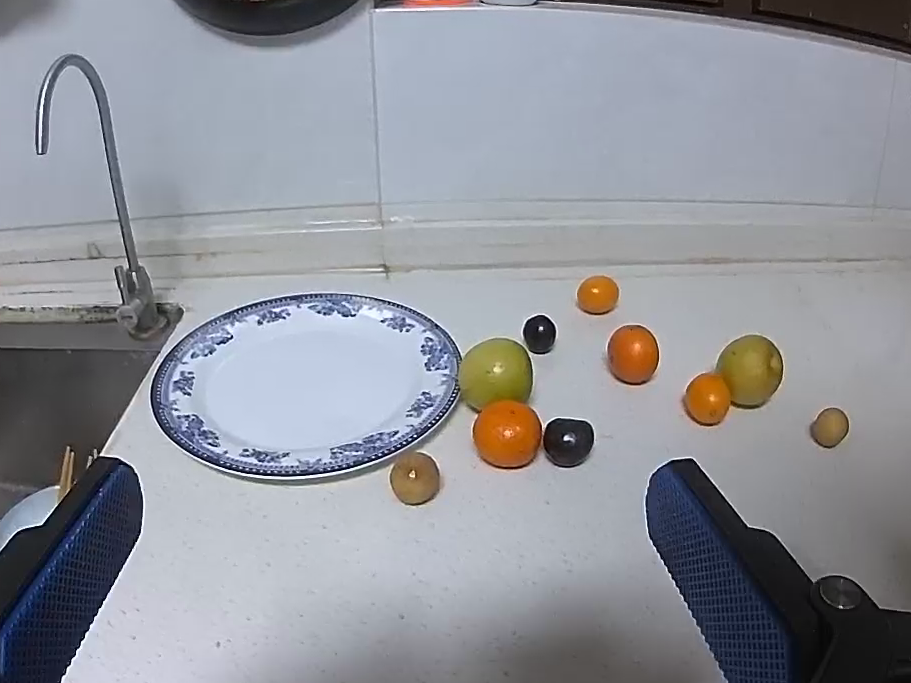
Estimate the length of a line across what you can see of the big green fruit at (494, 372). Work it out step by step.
Physical size ≈ 4.7 cm
Edges: (458, 379), (532, 365)
Apparent size = sqrt((532 - 458)^2 + (379 - 365)^2) = 75 px
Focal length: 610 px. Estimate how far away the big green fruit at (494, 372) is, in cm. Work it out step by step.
Depth = focal length * physical size / apparent size = 610 * 4.7 / 75 = 38.2 cm
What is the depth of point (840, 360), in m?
0.413
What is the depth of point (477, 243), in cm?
58.4
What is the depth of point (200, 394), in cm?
41.4
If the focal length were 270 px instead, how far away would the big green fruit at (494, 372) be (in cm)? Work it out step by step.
Depth = focal length * physical size / apparent size = 270 * 4.7 / 75 = 16.9 cm
